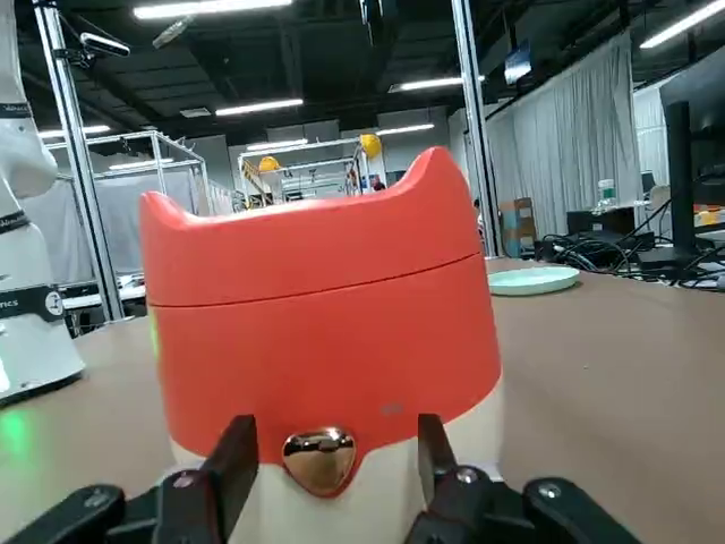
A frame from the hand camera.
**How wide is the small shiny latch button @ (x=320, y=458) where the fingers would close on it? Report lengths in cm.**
2.5 cm.

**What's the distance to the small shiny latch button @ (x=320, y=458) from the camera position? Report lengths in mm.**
155 mm.

